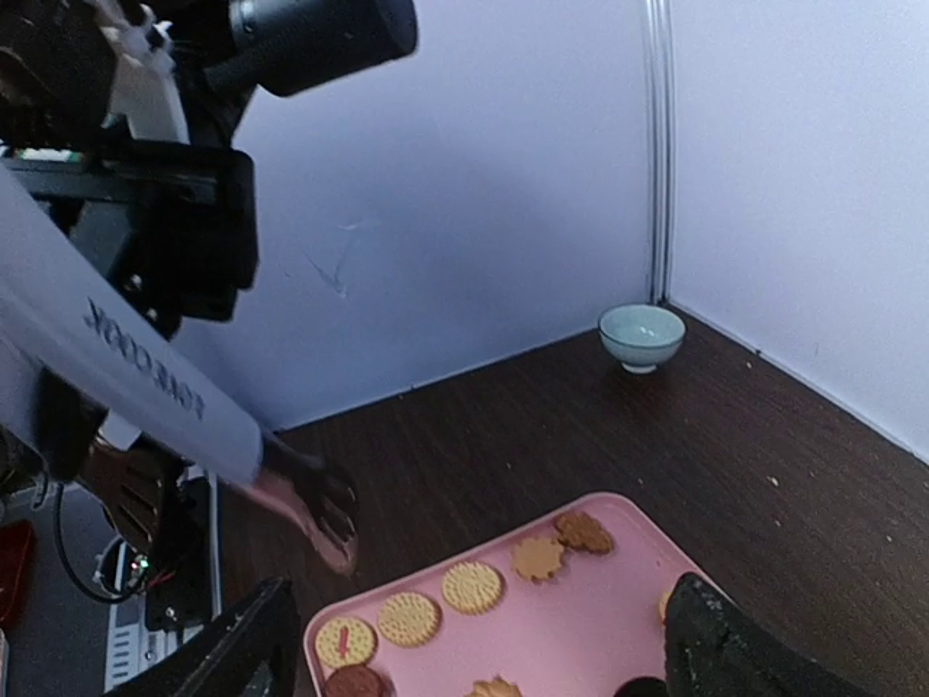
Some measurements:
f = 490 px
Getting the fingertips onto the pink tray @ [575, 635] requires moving 3.0 inches right, 9.5 inches down and 5.7 inches forward.
